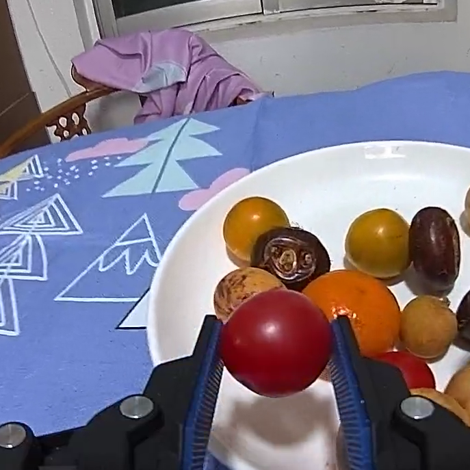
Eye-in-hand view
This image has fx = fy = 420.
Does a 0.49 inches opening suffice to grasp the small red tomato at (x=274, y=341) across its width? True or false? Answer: false
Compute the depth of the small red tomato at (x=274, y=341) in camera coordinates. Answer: 4.1 inches
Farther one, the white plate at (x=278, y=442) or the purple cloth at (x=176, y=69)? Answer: the purple cloth
